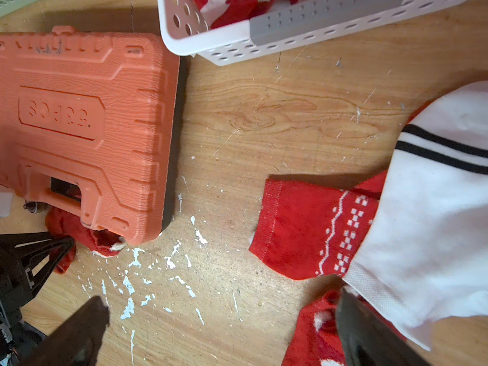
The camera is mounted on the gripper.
Query: fingers to the white sock at (462, 222) how far
Answer in inches. Number only.
Result: 7
